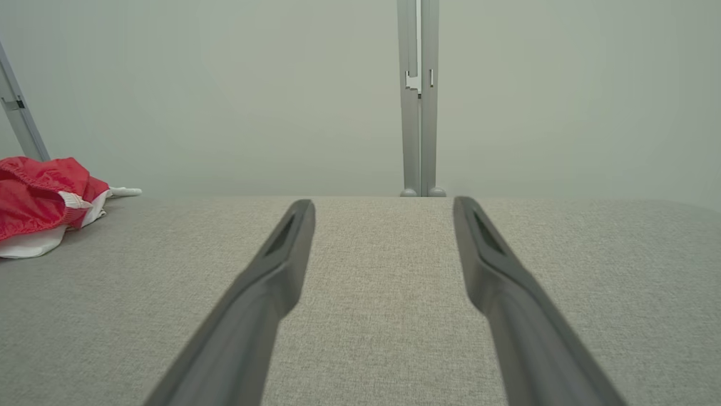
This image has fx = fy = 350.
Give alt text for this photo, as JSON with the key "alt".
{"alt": "Gripper view of a mostly bare surface with a crumpled cloth at the left and pale panels behind"}
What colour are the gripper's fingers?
The gripper's fingers are grey.
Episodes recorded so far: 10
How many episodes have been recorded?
So far, 10 episodes have been recorded.
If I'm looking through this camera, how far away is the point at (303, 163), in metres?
0.828
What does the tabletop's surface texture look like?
Fine, speckled and fabric-like
